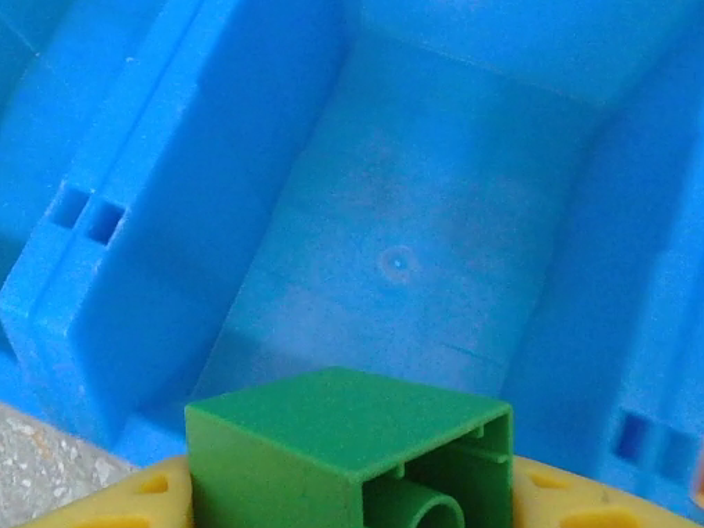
Input: Now find how far the green square brick at (313, 463) is from point (573, 338). (in inches)
Output: Around 5.7 in
Input: Taking depth into account, what's the distance between point (670, 347) and the blue tray at (410, 255), in inches?
Output: Around 5.2 in
Input: Camera-to-green square brick at (313, 463) range, in inches?
Output: Around 2.6 in
